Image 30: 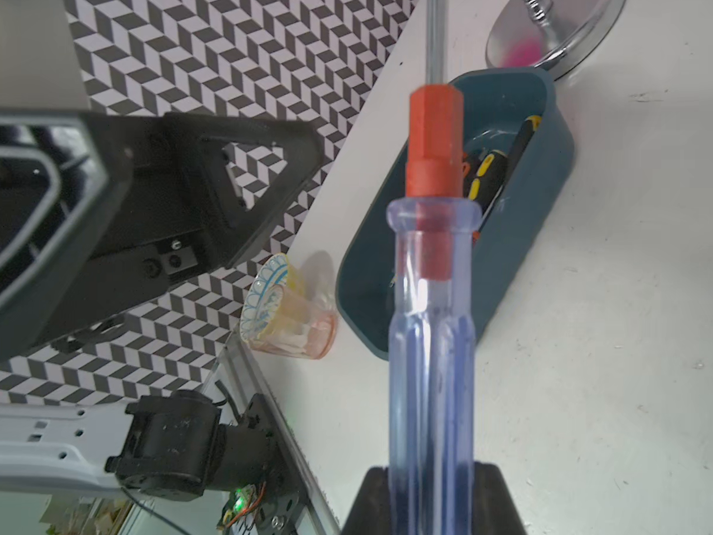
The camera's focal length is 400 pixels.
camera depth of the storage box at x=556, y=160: 27.8 centimeters
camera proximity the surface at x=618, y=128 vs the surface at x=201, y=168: the surface at x=201, y=168
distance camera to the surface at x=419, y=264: 7.4 centimeters
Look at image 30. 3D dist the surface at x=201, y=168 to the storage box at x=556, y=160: 24.4 centimeters
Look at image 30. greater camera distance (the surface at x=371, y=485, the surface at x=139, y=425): the surface at x=139, y=425
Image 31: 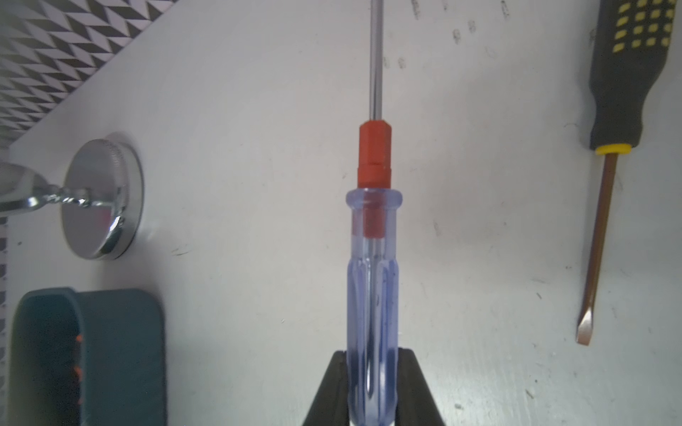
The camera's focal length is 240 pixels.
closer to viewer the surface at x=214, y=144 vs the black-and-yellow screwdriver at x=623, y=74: the black-and-yellow screwdriver at x=623, y=74
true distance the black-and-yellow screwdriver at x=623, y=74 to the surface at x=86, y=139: 59.2 centimeters
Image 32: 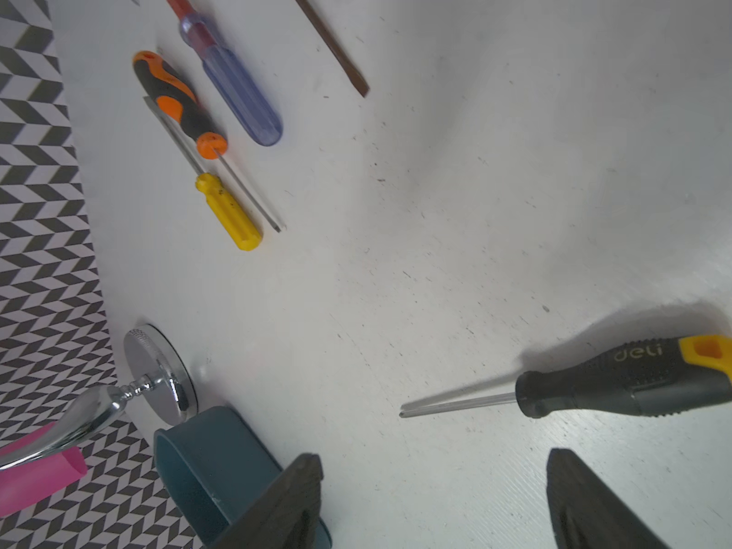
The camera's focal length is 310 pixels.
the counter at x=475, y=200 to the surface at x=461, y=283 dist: 4.2 centimeters
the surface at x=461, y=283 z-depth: 16.2 centimeters
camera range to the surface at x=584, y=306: 12.7 centimeters
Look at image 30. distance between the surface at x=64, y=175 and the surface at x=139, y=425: 36.1 centimeters
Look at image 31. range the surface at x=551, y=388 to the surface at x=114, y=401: 34.5 centimeters
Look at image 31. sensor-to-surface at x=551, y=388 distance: 13.6 centimeters
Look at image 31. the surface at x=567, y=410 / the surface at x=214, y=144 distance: 34.2 centimeters
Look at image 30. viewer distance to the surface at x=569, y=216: 28.0 centimeters
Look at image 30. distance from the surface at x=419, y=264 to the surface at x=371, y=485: 4.1 centimeters
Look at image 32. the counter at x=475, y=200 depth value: 14.5 centimeters
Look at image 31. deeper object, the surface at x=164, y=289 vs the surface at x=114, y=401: the surface at x=164, y=289
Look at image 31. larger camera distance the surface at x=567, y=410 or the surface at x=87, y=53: the surface at x=87, y=53
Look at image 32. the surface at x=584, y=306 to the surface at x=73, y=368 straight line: 85.2 centimeters
